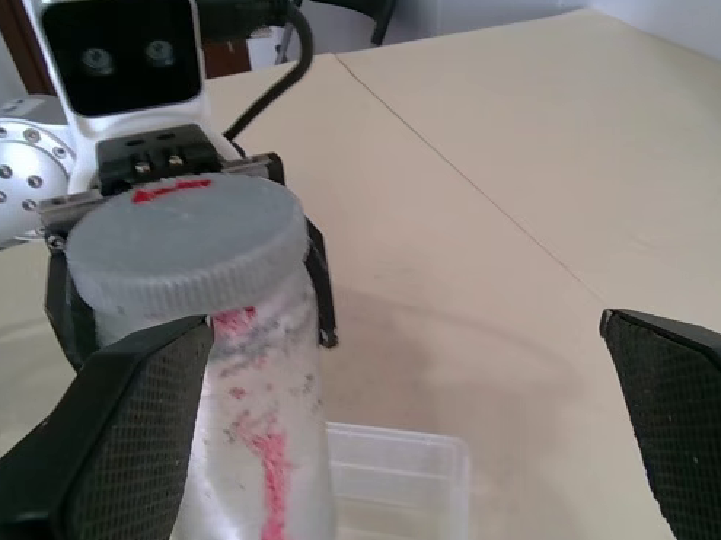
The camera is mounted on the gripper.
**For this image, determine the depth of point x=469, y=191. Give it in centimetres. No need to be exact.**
47 cm

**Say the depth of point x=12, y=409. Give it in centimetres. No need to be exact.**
32 cm

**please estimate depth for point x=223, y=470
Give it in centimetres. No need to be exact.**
13 cm

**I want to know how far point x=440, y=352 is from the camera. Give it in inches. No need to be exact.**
13 in

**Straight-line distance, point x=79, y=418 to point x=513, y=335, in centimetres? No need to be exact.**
31 cm

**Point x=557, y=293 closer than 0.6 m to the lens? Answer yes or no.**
yes

